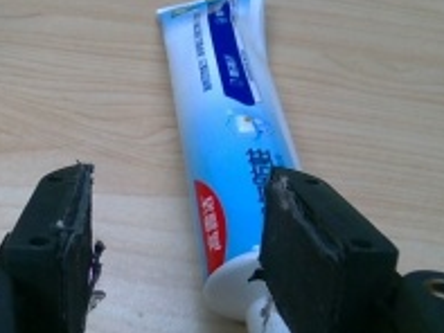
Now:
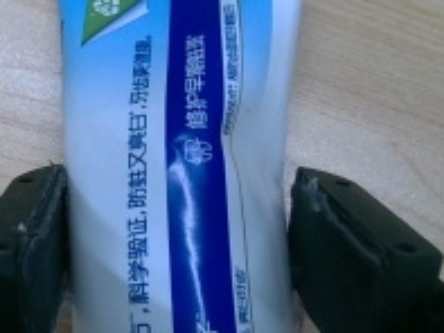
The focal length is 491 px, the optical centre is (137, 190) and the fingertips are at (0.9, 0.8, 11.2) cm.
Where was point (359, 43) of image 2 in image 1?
[300, 26]
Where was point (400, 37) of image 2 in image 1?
[320, 23]
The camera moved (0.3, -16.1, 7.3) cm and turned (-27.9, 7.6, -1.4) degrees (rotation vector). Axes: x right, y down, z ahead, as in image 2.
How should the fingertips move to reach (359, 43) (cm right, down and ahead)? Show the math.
In image 1: (300, 26)
Lens distortion: small
With the camera's turn undone = (300, 26) rotated by (27.9, -7.6, 1.4) degrees = (282, -302)
Parallax in y = -302 - 43 = -345 px
Pixels from centre = -302 - 190 = -492 px
Depth = (focal length × move down - pixels from centre × move ahead) / parallax = (491 × (-16.1) - (-492) × 7.3) / (-345) = (-7905.1 - (-3591.6)) / (-345) = -4313.5 / (-345) = 12.5 cm
Right of the camera = (x - centre x) × depth / focal length = (359 - 137) × 12.5 / 491 = 5.7 cm
Down from the camera = (y - centre y) × depth / focal length = (43 - 190) × 12.5 / 491 = -3.7 cm
Offset = (right, down, depth) - fingertips = (5.7, -3.7, 12.5) - (0.9, 0.8, 11.2) = (4.8, -4.5, 1.3) cm
Between the fingers? no
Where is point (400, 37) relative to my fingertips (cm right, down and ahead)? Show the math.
In image 1: (320, 23)
Lens distortion: small
With the camera's turn undone = (320, 23) rotated by (27.9, -7.6, 1.4) degrees = (308, -304)
Parallax in y = -304 - 37 = -341 px
Pixels from centre = -304 - 190 = -494 px
Depth = (focal length × move down - pixels from centre × move ahead) / parallax = (491 × (-16.1) - (-494) × 7.3) / (-341) = (-7905.1 - (-3606.2)) / (-341) = -4298.9 / (-341) = 12.6 cm
Right of the camera = (x - centre x) × depth / focal length = (400 - 137) × 12.6 / 491 = 6.7 cm
Down from the camera = (y - centre y) × depth / focal length = (37 - 190) × 12.6 / 491 = -3.9 cm
Offset = (right, down, depth) - fingertips = (6.7, -3.9, 12.6) - (0.9, 0.8, 11.2) = (5.8, -4.7, 1.4) cm
Between the fingers? no
